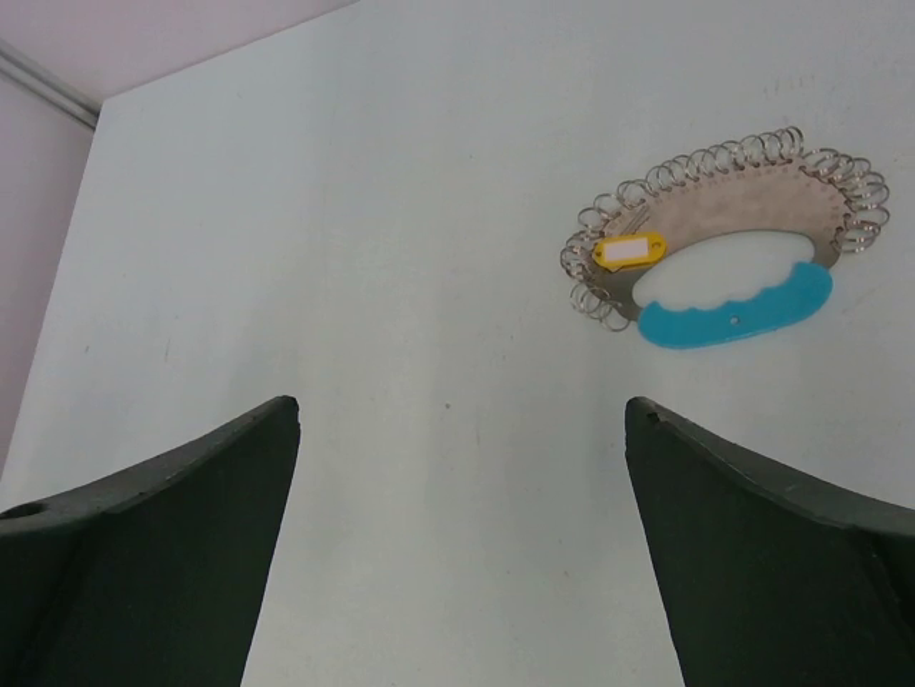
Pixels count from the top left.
**Question:** How far does the hand need to go straight ahead to be even with the keys at pixel 612,254? Use inches. No need to be exact. Digits only.
**Answer:** 9

**Question:** In which direction and by how much should the end effector translate sideways to align with the keys at pixel 612,254? Use inches. No need to be exact. Digits only. Count right as positive.
**Answer:** 4

